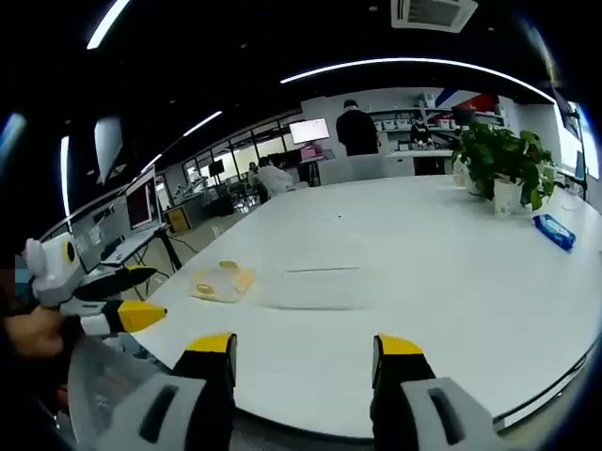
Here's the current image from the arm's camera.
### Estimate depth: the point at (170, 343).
Around 27.9 centimetres.

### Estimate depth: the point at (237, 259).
Around 54.1 centimetres.

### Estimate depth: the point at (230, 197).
Around 464.5 centimetres.

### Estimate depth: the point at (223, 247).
Around 66.0 centimetres.

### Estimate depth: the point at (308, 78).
Around 324.0 centimetres.

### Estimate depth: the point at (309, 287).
Around 35.8 centimetres.

